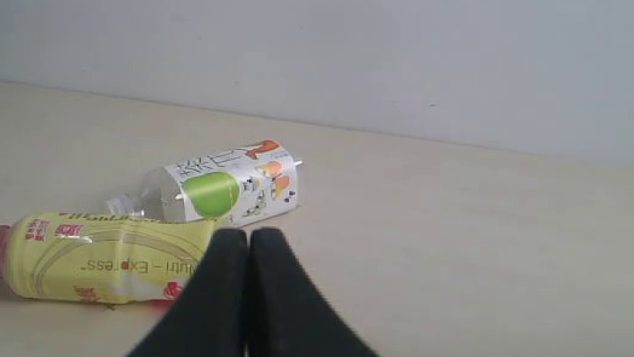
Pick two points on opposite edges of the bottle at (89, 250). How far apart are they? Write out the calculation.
Physical size ≈ 6.3 cm
Opposite edges: (87, 302), (92, 215)
Size in the image = √((92 − 87)² + (302 − 215)²) = 87 px
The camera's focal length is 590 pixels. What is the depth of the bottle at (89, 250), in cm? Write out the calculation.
Depth = focal length × physical size ÷ size in the image = 590 × 6.3 ÷ 87 = 42.7 cm
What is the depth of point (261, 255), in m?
0.10
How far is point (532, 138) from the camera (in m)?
0.66
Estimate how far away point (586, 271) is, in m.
0.47
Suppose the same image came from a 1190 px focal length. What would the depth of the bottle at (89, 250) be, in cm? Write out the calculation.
Depth = focal length × physical size ÷ size in the image = 1190 × 6.3 ÷ 87 = 86.2 cm
